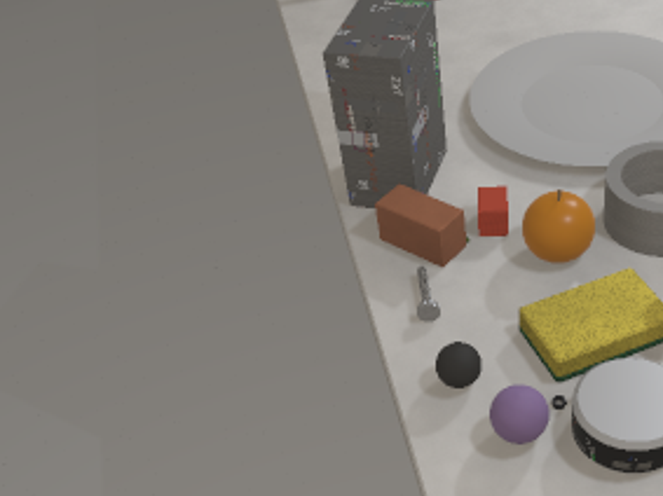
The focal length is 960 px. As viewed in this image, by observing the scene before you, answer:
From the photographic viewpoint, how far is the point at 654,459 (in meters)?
0.625

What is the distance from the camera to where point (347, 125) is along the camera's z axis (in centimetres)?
85.9

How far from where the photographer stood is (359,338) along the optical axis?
1.803 meters

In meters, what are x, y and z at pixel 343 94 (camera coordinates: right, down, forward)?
(0.012, -0.128, 0.840)

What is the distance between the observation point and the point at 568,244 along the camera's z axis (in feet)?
2.562

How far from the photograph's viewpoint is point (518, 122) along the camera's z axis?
971mm

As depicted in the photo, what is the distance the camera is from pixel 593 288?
2.456 ft

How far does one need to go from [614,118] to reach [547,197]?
213mm

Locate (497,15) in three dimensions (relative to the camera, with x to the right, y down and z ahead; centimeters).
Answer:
(19.7, -27.3, 115.9)

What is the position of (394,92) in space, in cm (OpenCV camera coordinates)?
(5.4, -12.8, 81.9)

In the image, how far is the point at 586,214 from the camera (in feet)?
2.579

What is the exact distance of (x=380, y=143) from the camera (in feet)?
2.819

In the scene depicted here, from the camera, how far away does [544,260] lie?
821 mm
